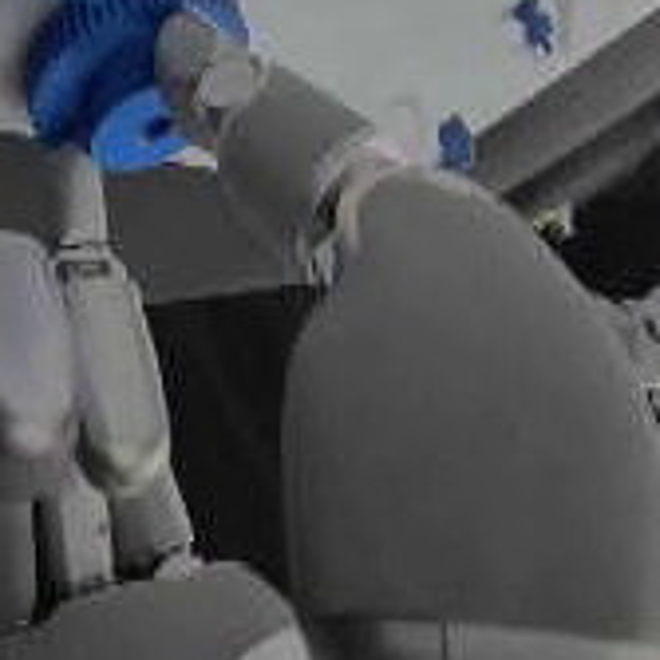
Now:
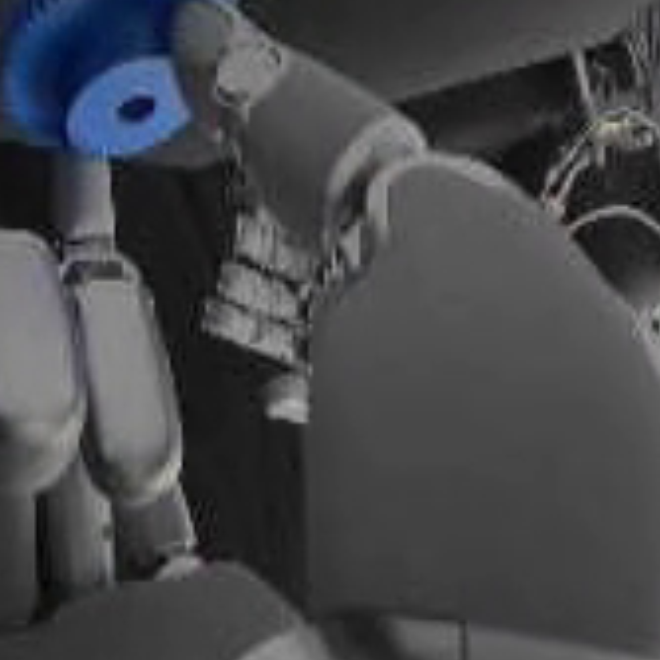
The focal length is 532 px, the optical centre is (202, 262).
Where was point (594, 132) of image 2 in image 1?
out of view
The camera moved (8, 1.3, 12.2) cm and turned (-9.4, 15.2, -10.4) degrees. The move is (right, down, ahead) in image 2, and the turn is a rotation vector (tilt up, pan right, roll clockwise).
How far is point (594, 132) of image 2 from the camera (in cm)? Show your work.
Same point in image 1: out of view, so can't triangulate
Estimated depth ~ 101.3 cm
